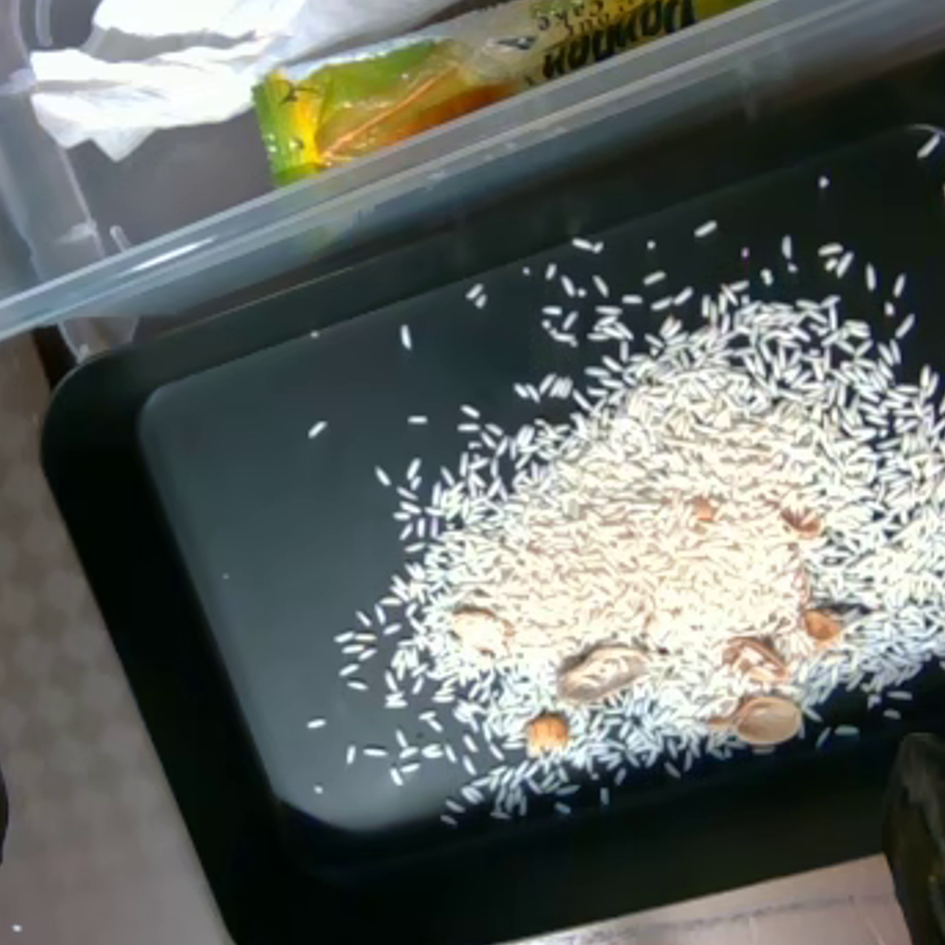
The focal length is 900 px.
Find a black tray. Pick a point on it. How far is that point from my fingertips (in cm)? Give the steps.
Where the fingertips would meet: pixel (430, 812), depth: about 9.5 cm
Black tray: pixel (359, 891), depth: about 28.5 cm
Forward = object depth - fingertip depth = 28.5 - 9.5 = 19.0 cm
Right of the fingertips: about -2.3 cm
Down from the fingertips: about 9.6 cm
Total distance = sqrt(forward^2 + right^2 + down^2) = sqrt(19.0^2 + (-2.3)^2 + 9.6^2) = 21.4 cm
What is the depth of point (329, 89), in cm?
22.8
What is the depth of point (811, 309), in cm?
24.8
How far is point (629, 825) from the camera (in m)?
0.273
